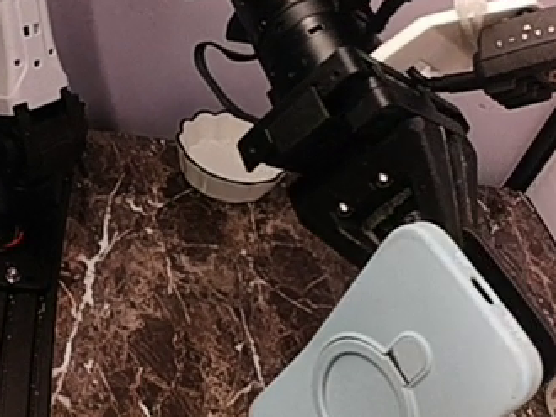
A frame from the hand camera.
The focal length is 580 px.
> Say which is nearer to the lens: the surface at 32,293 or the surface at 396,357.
The surface at 396,357 sits closer.
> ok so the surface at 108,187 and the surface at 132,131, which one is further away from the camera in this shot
It's the surface at 132,131.
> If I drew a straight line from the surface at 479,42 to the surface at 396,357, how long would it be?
I'd say 12.0 cm.
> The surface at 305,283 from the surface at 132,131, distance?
33.4 cm
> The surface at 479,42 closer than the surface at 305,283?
Yes
